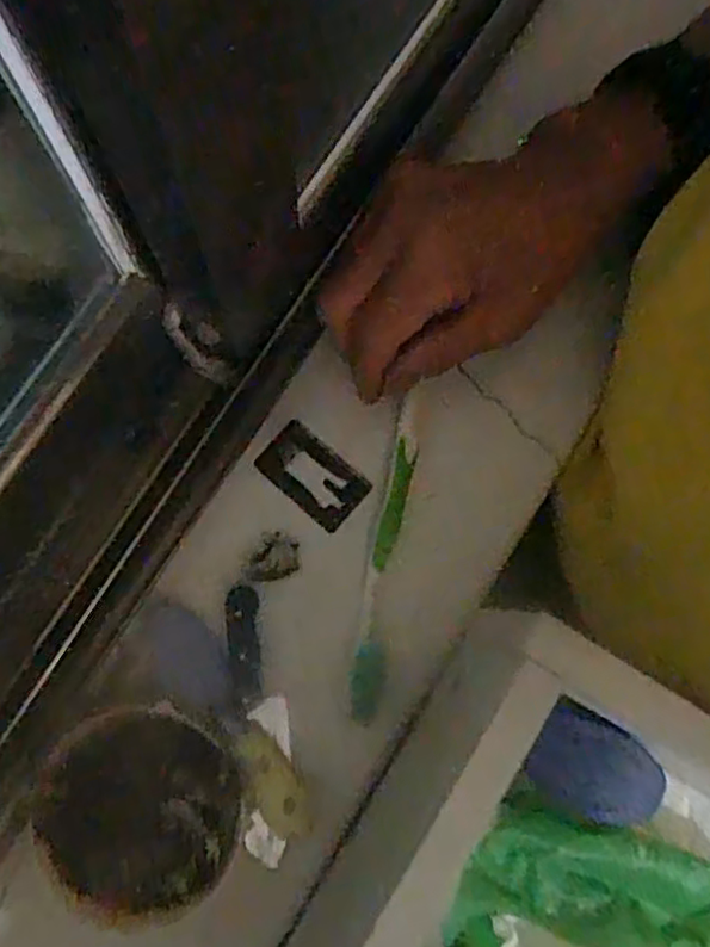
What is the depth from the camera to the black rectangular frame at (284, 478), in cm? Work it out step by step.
Opposite edges: (272, 439), (354, 511)
Real size across the line of sight ≈ 5.0 cm
Size in pixels = sqrt((354 - 272)^2 + (511 - 439)^2) = 109 px
Focal length ≈ 780 px
Depth = focal length * real size / size in pixels = 780 * 5.0 / 109 = 35.8 cm
